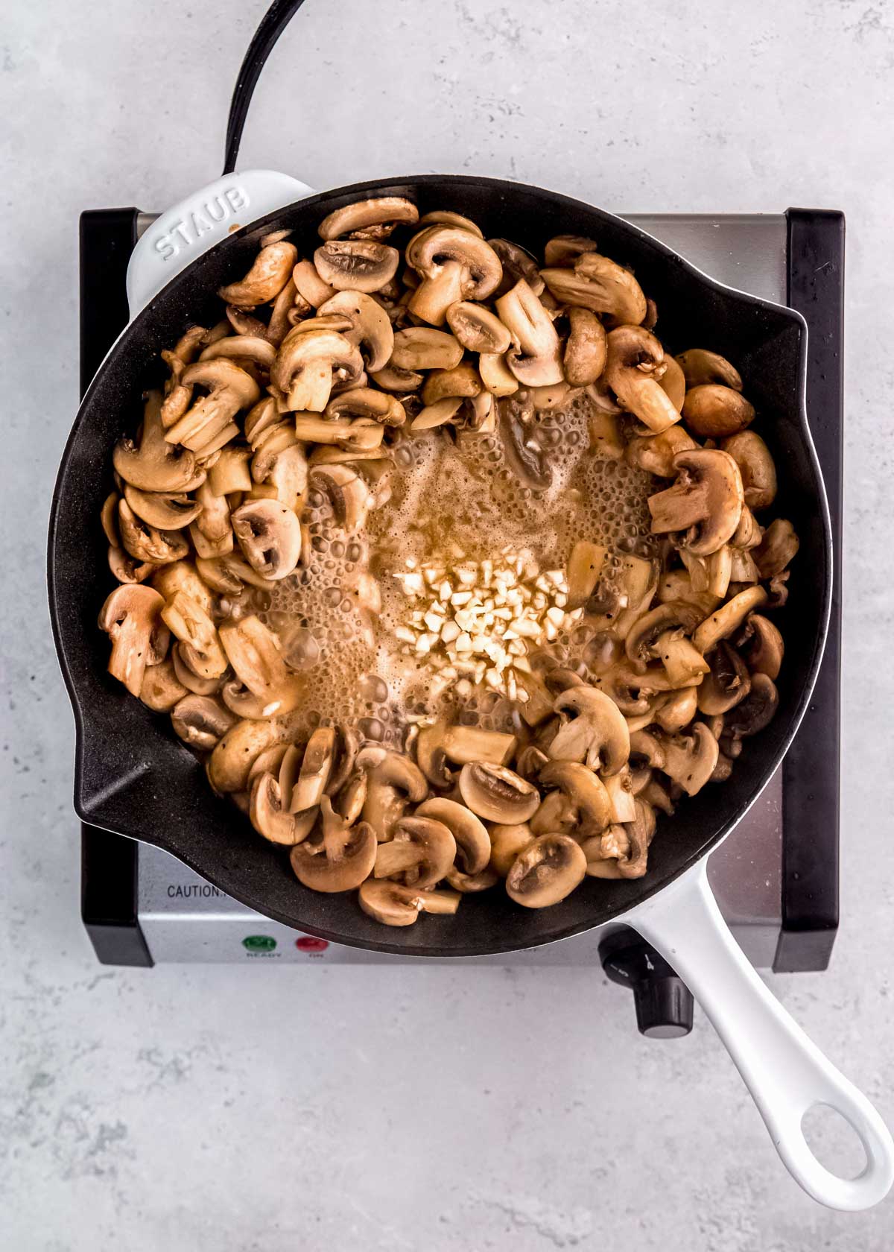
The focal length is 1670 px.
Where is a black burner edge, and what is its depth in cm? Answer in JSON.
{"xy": [823, 710], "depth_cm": 68.0}
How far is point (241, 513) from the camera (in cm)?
63.9
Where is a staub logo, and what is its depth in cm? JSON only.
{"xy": [202, 220], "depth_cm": 64.4}
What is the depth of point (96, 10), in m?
0.754
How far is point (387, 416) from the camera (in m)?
0.646
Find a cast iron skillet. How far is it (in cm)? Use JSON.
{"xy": [156, 759], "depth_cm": 65.2}
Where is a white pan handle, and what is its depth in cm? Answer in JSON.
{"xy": [765, 1043], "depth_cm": 61.6}
